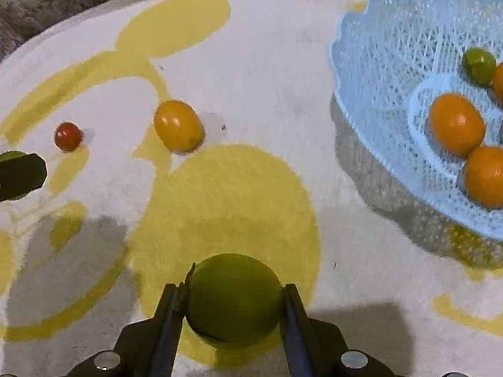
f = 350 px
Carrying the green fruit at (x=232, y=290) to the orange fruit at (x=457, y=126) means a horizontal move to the right in the frame.
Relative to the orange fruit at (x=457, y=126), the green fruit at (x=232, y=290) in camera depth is closer.
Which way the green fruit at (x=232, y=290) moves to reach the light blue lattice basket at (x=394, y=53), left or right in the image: right.
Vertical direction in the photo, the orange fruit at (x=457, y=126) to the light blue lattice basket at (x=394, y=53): up.
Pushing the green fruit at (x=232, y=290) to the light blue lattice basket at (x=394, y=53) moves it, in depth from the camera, farther
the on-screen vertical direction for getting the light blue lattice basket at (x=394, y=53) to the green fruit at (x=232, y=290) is down
